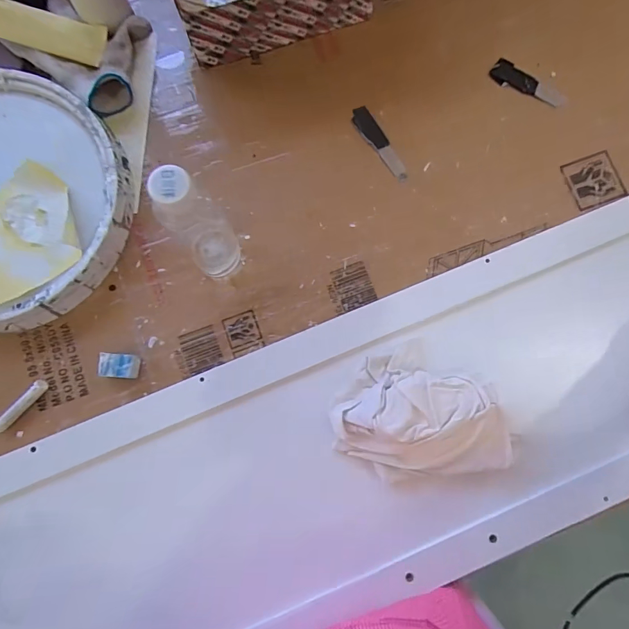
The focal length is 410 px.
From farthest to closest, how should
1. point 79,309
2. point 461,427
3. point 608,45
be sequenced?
1. point 608,45
2. point 79,309
3. point 461,427

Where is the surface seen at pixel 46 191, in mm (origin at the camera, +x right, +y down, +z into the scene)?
(-283, -130, 429)

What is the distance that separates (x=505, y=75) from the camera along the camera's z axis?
1.646ft

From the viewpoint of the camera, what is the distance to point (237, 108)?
48.9 centimetres

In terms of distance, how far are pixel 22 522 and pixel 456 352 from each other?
0.482 meters

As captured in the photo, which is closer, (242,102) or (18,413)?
(18,413)

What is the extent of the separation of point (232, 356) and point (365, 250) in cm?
19.9

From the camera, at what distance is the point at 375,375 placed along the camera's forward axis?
0.443m

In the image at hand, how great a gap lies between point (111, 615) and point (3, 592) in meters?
0.108

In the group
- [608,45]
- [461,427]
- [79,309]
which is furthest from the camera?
[608,45]

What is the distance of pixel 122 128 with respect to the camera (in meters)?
0.477

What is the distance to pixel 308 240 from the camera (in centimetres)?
48.0

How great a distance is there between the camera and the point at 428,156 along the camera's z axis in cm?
49.6

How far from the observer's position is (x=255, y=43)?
1.586ft

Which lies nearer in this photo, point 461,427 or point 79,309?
point 461,427

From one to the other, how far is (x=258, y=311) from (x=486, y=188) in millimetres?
313

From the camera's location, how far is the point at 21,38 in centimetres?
43.3

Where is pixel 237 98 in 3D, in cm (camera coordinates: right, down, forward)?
(-9.3, -26.1, 49.0)

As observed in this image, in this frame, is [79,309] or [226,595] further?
[226,595]

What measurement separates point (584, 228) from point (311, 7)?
0.403 meters

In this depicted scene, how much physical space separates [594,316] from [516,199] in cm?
16.3

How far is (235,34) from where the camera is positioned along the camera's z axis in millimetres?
458

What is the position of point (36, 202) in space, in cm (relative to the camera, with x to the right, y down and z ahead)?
(-29.5, -11.9, 43.0)
